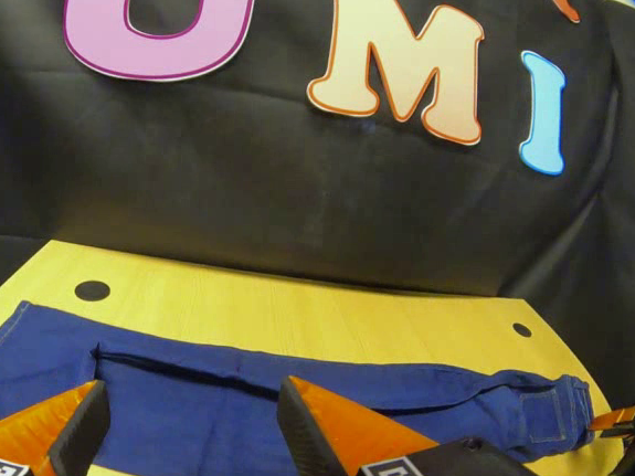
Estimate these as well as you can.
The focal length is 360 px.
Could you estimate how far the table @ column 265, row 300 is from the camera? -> Around 0.54 meters.
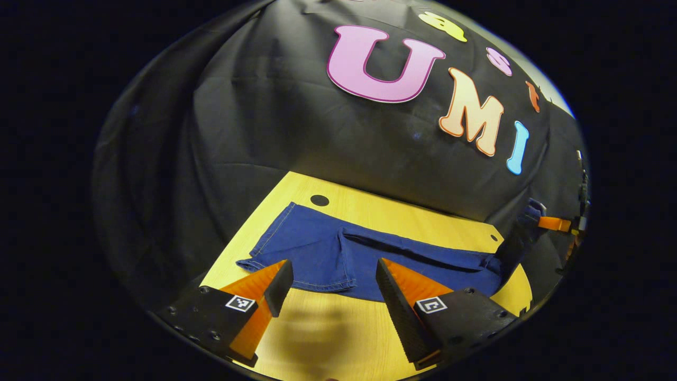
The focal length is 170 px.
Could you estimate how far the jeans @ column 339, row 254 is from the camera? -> Around 0.32 meters.
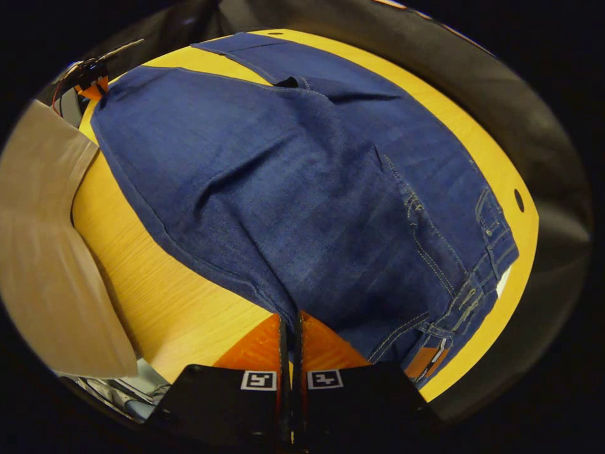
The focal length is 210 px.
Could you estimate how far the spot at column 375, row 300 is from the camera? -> Around 0.17 meters.
